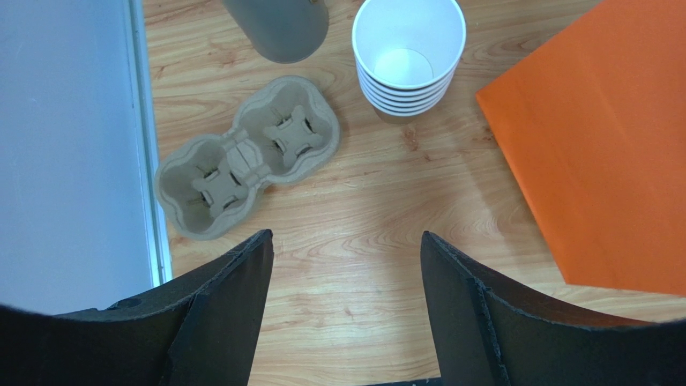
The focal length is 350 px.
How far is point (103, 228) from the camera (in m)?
0.42
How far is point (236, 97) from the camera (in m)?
0.45
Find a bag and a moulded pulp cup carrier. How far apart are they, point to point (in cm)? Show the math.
Bag: pixel (596, 145), depth ≈ 24.8 cm
Moulded pulp cup carrier: pixel (241, 156), depth ≈ 37.3 cm
Gap in the image plane ≈ 29.3 cm
Depth gap = 37.3 − 24.8 = 12.5 cm
Distance = √(gap in the image plane² + depth gap²) = √(29.3² + 12.5²) = 31.9 cm
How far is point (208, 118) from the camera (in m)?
0.45
